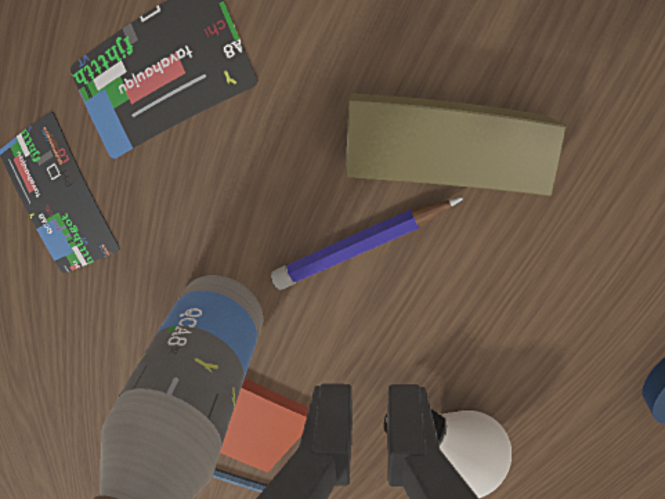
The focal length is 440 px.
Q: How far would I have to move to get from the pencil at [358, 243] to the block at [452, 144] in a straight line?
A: 64 mm.
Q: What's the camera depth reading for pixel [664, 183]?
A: 174 mm.
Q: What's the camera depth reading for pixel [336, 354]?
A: 242 mm.
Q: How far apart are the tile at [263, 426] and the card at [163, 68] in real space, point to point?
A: 219 mm.
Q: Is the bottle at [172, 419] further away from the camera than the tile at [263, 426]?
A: No.
